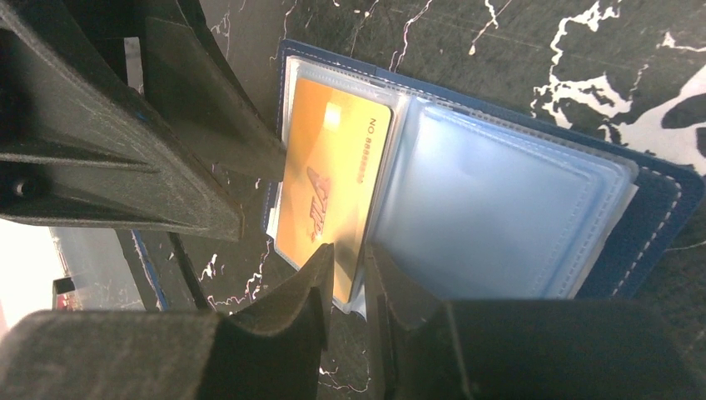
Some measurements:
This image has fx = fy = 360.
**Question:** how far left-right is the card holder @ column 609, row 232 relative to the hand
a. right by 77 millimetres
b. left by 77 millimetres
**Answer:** a.

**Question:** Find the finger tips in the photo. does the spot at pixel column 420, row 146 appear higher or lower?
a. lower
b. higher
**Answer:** b.

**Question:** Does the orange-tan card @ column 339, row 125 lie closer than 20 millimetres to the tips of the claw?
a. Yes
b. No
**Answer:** b.

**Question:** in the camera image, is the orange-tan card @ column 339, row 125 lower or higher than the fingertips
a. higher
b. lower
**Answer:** a.

